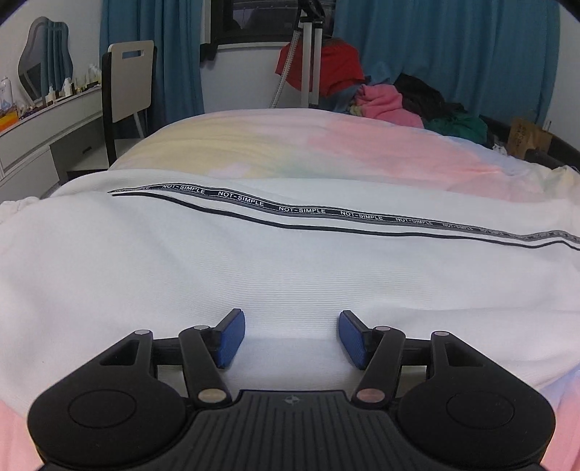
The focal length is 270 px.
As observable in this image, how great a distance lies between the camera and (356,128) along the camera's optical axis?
1.662ft

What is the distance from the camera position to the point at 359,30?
46.62 inches

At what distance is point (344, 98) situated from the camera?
52.08 inches

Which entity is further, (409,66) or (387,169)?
(409,66)

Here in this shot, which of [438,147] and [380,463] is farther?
[438,147]

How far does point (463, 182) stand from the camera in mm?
381

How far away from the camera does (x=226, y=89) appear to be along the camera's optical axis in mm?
1625

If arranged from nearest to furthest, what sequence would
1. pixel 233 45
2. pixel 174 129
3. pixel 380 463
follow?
pixel 380 463, pixel 174 129, pixel 233 45

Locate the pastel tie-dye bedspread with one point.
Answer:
[326,144]

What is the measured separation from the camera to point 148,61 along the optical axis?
102.8 cm

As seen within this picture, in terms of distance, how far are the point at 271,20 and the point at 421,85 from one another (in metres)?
1.089

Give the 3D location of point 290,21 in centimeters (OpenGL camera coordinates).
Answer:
(-0.1, 154.4, -133.5)

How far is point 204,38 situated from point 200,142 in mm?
1657

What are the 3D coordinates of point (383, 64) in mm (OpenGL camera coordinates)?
(565, 1138, -1291)

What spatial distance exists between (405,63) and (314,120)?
1.329 m

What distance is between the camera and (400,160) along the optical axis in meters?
0.421

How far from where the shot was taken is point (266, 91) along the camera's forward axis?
5.251 ft

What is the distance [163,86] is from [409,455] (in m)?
2.153
